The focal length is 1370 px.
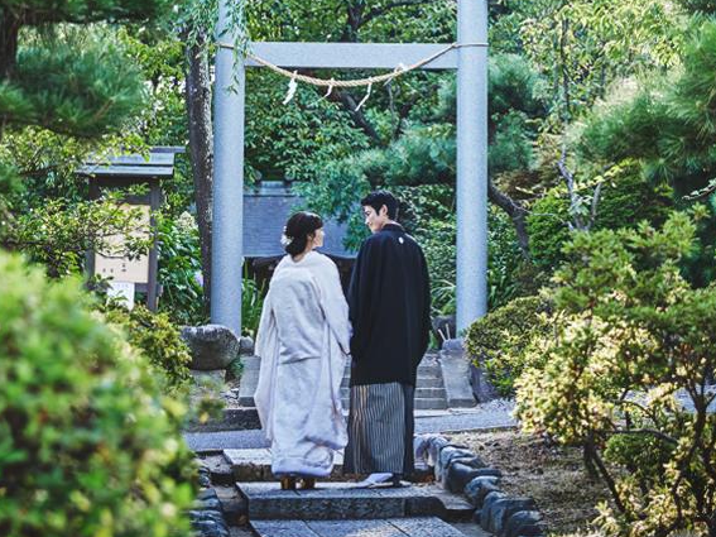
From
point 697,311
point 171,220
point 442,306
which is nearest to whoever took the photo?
point 697,311

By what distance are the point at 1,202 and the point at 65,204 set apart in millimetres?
5007

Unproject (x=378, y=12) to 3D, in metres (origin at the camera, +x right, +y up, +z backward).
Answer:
(0.34, 4.27, -22.67)

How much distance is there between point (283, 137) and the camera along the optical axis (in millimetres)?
22554

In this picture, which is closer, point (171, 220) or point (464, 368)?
point (464, 368)

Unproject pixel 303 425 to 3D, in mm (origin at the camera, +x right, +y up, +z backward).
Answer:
(-337, -970, -8474)

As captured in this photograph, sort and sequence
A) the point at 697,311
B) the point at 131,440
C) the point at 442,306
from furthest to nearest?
1. the point at 442,306
2. the point at 697,311
3. the point at 131,440

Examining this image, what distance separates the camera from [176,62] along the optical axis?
2089cm

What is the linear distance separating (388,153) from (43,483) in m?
15.0

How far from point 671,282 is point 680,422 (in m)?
0.66

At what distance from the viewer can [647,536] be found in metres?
5.38

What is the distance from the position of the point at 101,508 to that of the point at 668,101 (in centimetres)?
473

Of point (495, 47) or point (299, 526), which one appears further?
point (495, 47)

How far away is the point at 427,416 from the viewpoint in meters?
12.8

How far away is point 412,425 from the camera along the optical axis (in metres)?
8.75

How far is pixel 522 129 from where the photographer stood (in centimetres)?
1684

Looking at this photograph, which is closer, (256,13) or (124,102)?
(124,102)

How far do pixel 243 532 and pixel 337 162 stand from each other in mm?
12042

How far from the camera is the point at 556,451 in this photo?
9194 mm

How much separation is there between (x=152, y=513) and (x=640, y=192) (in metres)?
14.3

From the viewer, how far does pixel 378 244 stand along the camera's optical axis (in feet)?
28.7

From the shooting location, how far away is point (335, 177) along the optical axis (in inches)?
757

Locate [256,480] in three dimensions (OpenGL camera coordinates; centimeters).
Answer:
(-68, -143, -919)
